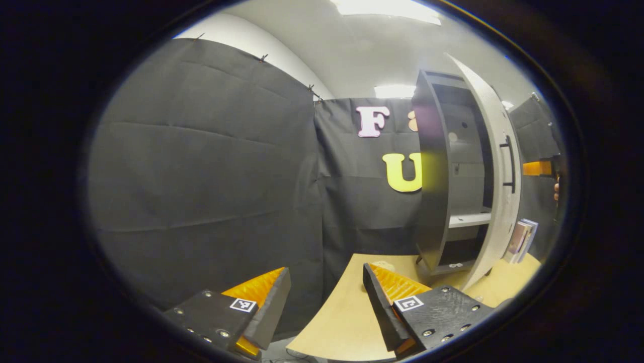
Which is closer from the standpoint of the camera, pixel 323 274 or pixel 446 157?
pixel 446 157

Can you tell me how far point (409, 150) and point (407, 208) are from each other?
21.81 inches

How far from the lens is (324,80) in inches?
109.44

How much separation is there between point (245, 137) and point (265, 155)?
0.570ft

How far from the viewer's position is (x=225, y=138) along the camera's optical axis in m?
0.65

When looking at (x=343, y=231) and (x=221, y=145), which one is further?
(x=343, y=231)

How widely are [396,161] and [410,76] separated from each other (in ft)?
8.42

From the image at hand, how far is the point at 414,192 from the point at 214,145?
136.8 cm

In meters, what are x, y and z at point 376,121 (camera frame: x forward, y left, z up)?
(1.347, -0.513, 0.657)

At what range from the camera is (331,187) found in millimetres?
1326

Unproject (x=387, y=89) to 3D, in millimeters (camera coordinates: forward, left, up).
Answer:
(2558, -1337, 2156)

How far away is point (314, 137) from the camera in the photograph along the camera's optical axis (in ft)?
4.76

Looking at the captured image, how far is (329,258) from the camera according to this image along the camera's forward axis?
1.28 meters

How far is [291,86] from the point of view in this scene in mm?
1162

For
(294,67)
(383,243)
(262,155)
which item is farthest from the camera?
(294,67)

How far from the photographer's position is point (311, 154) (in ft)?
4.40

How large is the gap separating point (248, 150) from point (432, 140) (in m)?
0.90

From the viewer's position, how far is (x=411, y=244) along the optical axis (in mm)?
1077

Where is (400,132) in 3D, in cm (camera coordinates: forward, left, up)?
(126.4, -71.1, 51.3)

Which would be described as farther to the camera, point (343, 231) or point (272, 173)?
point (343, 231)

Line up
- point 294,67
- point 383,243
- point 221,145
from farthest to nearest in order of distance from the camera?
point 294,67 > point 383,243 > point 221,145

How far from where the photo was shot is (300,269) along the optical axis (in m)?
1.01

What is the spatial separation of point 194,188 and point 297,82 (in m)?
1.38
